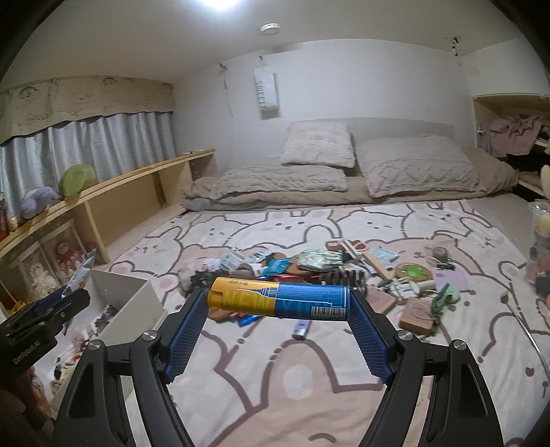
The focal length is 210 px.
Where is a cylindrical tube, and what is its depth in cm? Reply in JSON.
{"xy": [300, 301], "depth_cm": 10.1}
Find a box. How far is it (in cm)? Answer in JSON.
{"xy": [140, 314], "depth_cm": 29.4}
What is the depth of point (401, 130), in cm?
104.9
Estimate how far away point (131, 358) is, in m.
0.05
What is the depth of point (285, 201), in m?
0.96
